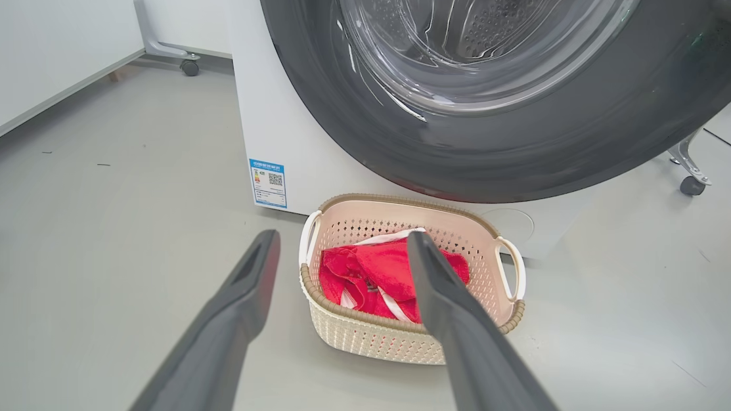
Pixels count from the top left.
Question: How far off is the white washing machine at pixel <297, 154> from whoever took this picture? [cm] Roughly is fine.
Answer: Somewhere near 53 cm.

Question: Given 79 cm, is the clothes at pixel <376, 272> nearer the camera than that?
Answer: Yep.

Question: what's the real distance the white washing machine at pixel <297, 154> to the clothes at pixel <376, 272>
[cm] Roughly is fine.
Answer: Straight line: 23 cm.

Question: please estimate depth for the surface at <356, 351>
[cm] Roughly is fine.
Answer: Depth: 44 cm.

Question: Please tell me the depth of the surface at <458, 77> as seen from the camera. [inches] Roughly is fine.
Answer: I'd estimate 16 in.

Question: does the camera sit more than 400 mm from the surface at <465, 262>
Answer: Yep.

